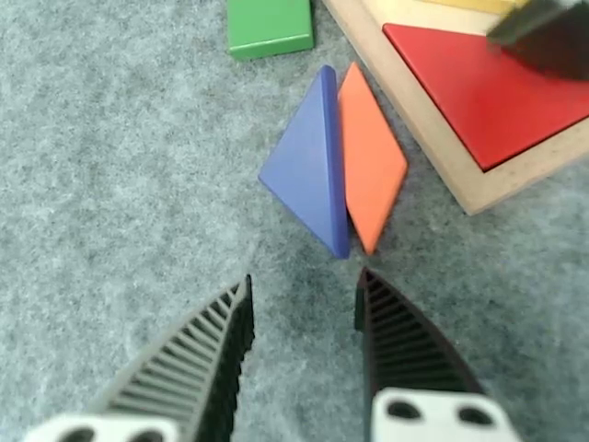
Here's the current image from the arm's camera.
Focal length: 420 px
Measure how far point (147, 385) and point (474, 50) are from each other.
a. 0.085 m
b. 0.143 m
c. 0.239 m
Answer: b. 0.143 m
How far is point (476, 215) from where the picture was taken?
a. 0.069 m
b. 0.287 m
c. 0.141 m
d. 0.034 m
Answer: c. 0.141 m
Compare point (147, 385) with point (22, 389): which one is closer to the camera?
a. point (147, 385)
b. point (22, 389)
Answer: a. point (147, 385)
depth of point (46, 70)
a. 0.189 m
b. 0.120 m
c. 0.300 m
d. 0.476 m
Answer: a. 0.189 m
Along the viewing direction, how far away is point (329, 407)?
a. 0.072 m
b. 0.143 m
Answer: b. 0.143 m
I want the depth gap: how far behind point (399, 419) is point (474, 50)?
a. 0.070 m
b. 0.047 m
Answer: a. 0.070 m
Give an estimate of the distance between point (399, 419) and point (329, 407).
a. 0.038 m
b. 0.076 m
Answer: b. 0.076 m
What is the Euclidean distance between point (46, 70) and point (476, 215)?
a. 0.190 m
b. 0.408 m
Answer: a. 0.190 m
